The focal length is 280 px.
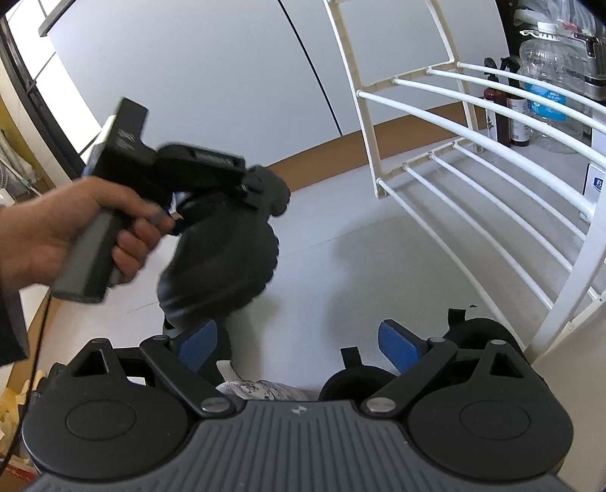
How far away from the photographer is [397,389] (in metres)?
0.062

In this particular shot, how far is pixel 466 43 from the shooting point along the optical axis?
0.384 meters

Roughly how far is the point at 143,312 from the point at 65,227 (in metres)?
0.530

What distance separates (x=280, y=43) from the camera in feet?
1.405

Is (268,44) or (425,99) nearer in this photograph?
(268,44)

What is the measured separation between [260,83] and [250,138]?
0.412 ft

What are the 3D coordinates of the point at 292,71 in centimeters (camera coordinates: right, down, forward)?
(-1.3, -36.9, 47.1)

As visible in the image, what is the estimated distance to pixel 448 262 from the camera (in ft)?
1.195

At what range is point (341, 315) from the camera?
38.0cm

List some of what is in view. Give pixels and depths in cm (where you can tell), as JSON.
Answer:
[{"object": "white slatted rack", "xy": [455, 167]}, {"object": "white patterned shoe", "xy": [261, 390], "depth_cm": 23.6}, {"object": "clear water bottle", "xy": [549, 91]}]

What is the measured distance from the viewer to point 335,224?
1.724 feet

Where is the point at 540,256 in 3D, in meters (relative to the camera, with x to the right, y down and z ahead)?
(0.346, 0.001, 0.292)

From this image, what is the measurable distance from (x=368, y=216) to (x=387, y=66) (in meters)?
0.326

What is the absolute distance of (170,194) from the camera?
21.8 cm

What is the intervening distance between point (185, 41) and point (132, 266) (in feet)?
1.634

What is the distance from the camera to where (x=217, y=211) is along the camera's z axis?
252 millimetres

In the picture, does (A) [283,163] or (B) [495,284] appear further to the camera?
(A) [283,163]

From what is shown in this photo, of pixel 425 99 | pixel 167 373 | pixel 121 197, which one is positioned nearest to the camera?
pixel 167 373
